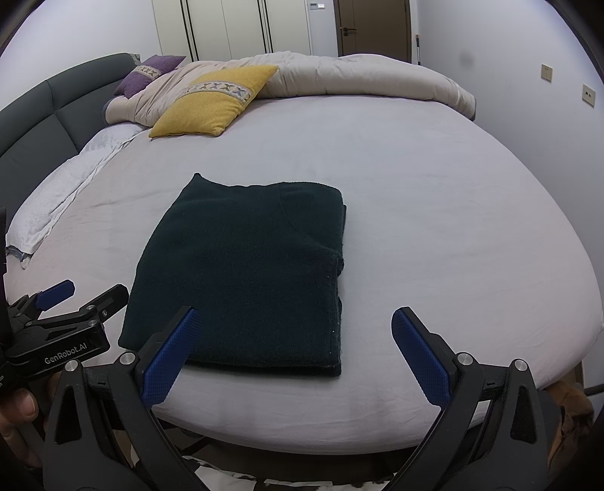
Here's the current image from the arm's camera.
Camera-to-spot at (x=370, y=380) range in cm? Don't use digits. Seventeen centimetres
Camera-to-spot at (x=172, y=118) range in cm? Don't use digits. Sixty-six centimetres
Camera-to-spot at (x=231, y=291) range in cm? Don't use digits. Twenty-one centimetres
Camera-to-spot at (x=372, y=199) range in cm? Don't use digits. Thirty-three centimetres
Camera-to-spot at (x=243, y=92) range in cm? Don't use digits. Sixty-five centimetres
